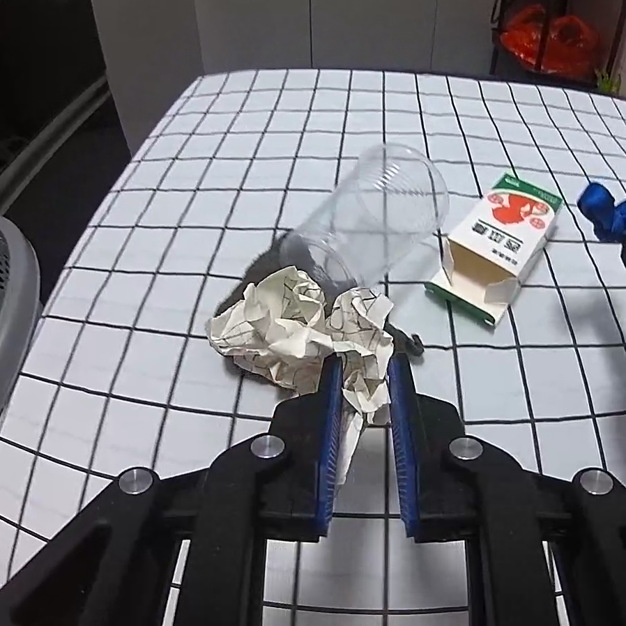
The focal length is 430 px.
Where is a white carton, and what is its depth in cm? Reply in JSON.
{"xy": [495, 245], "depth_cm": 25.6}
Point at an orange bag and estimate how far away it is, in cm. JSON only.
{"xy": [572, 40], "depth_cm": 75.8}
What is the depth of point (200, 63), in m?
1.16
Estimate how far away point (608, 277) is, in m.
0.28
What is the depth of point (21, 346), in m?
0.21
